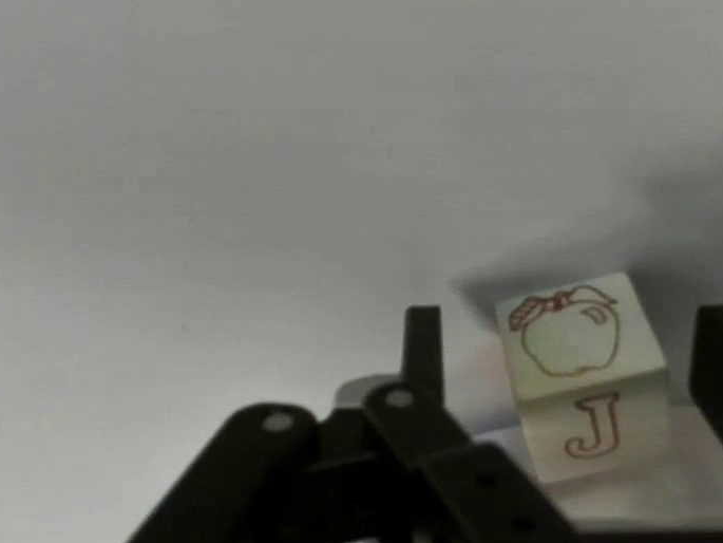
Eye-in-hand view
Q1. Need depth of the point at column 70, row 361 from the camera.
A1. Approx. 18.1 cm

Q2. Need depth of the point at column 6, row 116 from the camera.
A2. Approx. 14.1 cm

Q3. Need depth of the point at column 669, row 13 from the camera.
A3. Approx. 12.8 cm

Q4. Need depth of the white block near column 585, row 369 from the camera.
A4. Approx. 14.9 cm

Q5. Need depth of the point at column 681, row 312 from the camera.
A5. Approx. 17.3 cm

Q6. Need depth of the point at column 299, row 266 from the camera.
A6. Approx. 16.3 cm

